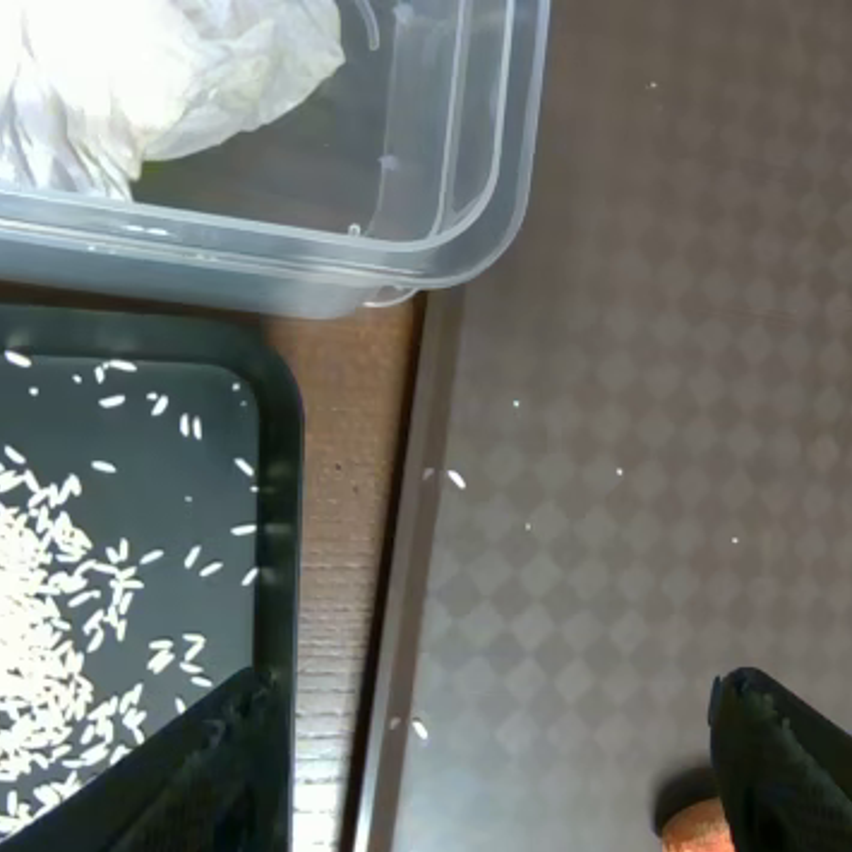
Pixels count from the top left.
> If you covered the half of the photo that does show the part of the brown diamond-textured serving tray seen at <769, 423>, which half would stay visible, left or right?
left
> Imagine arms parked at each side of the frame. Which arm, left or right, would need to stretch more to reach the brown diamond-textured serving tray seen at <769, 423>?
left
